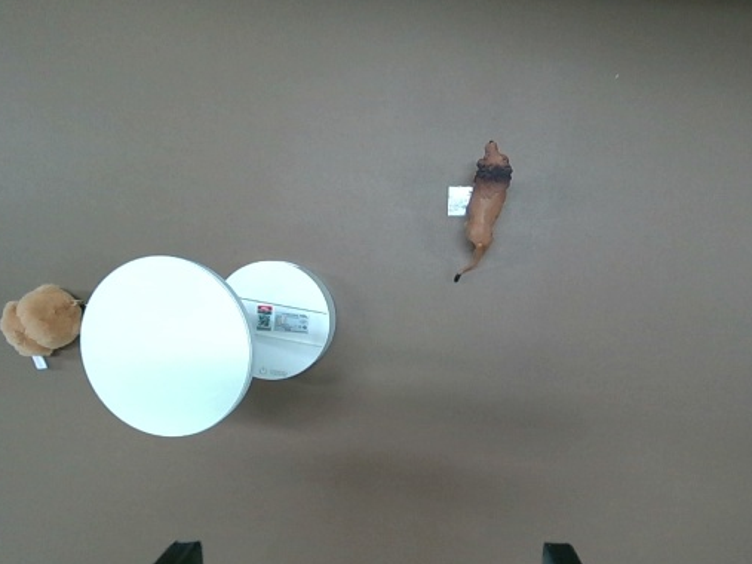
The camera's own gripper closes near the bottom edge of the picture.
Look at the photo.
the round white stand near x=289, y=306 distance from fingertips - 0.429 m
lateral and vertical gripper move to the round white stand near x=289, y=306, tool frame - left 0.110 m, up 0.059 m
